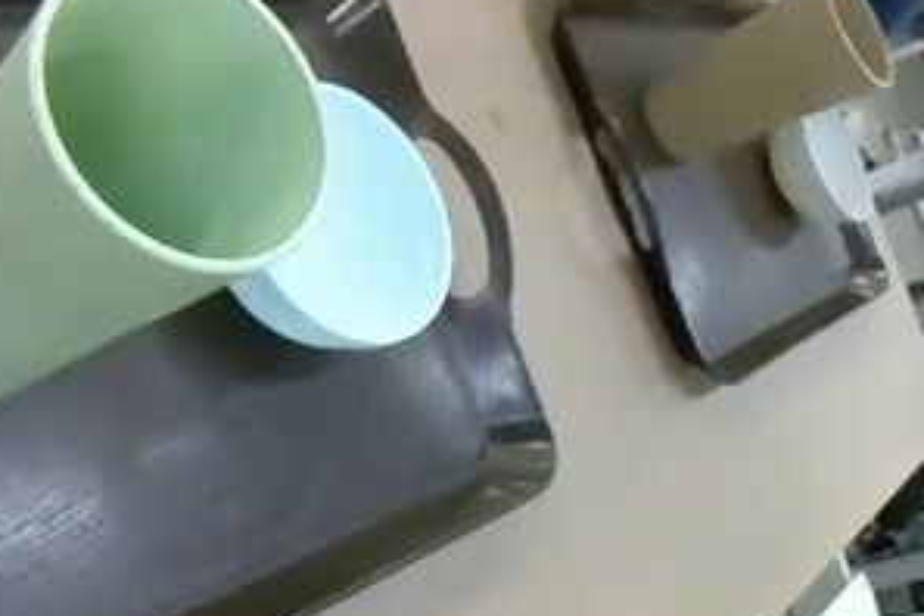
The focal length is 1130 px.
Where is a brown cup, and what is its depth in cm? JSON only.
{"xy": [813, 51], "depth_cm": 67.8}
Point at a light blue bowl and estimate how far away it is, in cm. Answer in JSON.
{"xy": [365, 278], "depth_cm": 43.6}
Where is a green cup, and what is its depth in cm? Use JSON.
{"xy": [135, 160], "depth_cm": 31.9}
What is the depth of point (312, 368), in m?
0.474
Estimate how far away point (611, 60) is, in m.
0.756
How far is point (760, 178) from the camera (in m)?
0.893
